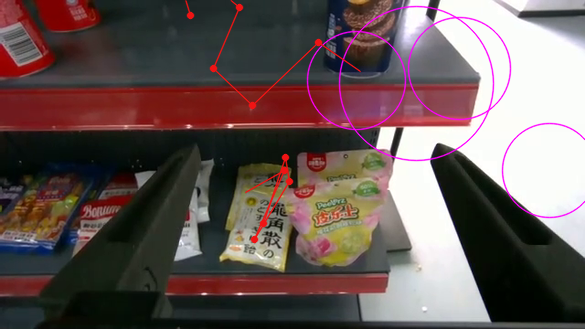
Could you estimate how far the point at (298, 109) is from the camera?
roughly 28.3 cm
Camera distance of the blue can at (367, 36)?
roughly 25.2 cm
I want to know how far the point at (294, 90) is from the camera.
roughly 27.7 cm
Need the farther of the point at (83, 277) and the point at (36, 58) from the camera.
the point at (36, 58)
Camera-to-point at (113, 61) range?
roughly 31.9 cm
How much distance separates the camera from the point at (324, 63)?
roughly 30.0 cm
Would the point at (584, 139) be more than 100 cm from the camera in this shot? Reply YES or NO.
YES
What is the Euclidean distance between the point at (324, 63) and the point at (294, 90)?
roughly 5.0 cm
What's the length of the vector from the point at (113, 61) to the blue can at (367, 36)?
roughly 26.0 cm
